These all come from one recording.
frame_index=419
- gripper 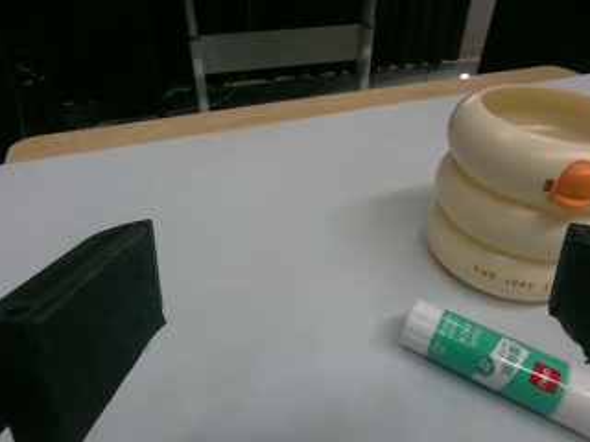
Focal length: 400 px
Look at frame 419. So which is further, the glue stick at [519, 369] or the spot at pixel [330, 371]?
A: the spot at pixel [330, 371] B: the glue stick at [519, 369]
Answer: A
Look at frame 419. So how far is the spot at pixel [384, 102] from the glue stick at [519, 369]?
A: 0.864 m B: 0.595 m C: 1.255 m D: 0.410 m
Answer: D
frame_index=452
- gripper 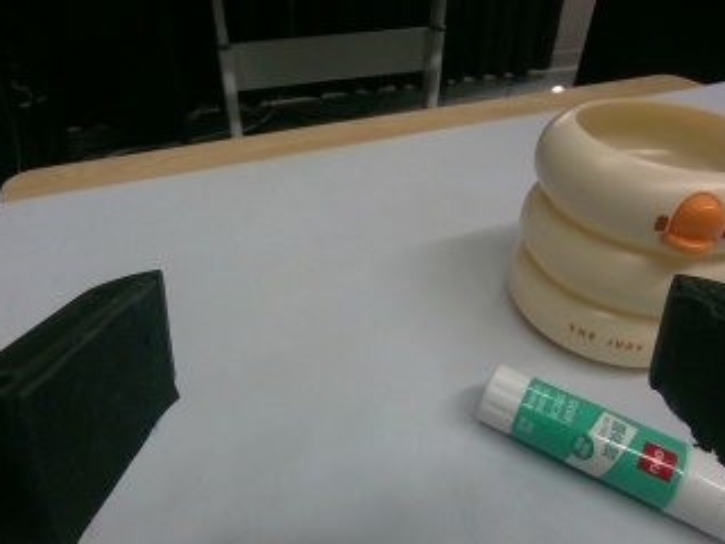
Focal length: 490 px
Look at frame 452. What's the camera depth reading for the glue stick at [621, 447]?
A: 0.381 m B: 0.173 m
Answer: B
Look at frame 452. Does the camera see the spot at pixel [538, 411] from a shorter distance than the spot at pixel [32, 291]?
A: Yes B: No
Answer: A
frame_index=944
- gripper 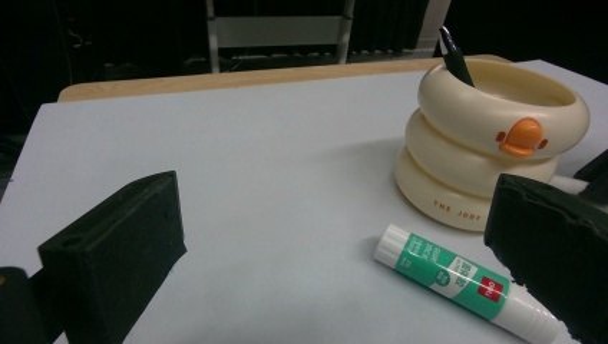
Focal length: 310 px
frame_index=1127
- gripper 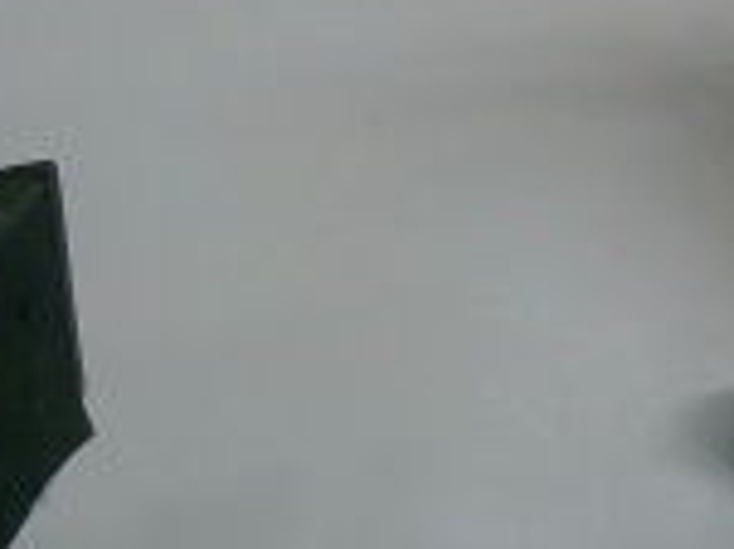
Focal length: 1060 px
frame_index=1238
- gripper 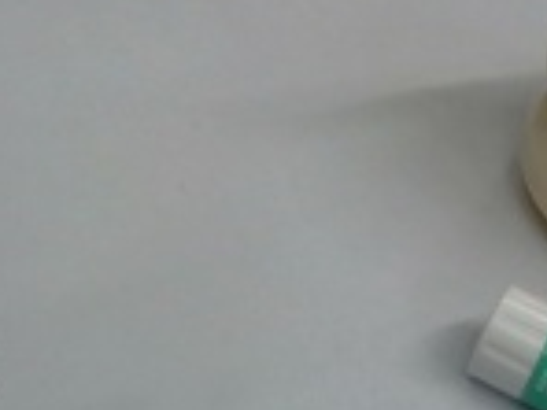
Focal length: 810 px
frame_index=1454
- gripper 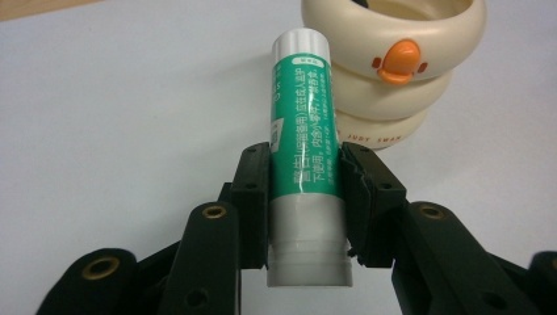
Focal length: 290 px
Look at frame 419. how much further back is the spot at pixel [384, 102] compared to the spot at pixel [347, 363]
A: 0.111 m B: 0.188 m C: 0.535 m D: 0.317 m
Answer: D
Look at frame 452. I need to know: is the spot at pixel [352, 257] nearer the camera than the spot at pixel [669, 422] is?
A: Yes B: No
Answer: B
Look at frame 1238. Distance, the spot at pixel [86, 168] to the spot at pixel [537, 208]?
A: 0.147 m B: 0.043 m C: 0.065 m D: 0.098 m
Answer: A
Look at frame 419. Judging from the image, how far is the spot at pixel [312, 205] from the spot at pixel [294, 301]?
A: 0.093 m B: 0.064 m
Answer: A
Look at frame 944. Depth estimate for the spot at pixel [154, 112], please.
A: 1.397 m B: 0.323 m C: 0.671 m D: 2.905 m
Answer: B
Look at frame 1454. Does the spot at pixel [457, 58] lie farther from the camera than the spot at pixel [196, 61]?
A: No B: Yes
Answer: A
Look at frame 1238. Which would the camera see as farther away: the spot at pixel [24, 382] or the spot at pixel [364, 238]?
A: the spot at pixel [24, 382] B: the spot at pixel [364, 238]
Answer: B
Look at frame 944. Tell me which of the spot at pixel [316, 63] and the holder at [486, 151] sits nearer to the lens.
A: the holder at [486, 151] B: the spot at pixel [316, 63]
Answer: A
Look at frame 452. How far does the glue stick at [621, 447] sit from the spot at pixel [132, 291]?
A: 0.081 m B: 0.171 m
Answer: B
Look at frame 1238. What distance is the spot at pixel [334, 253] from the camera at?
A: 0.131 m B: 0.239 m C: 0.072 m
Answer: B
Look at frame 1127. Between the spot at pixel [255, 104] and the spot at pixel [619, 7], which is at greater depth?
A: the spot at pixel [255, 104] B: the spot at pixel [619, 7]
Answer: B
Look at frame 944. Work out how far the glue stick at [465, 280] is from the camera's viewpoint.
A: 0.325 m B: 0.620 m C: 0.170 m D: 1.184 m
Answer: C
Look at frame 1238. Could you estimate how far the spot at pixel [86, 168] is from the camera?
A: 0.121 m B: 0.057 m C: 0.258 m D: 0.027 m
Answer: C
